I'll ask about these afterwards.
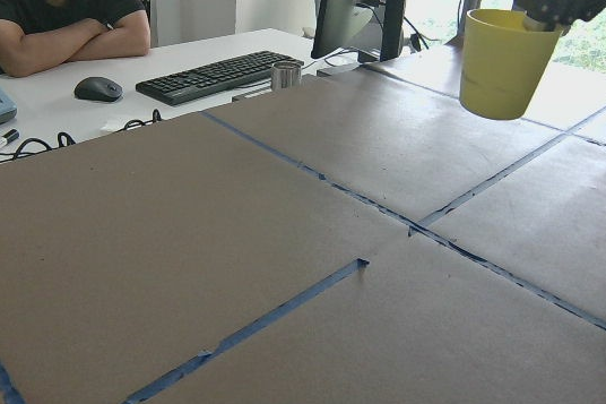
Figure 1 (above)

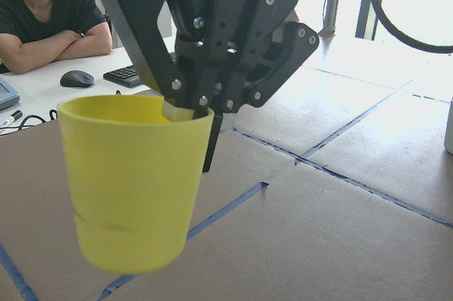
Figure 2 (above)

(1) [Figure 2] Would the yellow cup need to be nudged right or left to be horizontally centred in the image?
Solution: right
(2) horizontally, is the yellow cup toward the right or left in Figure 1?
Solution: right
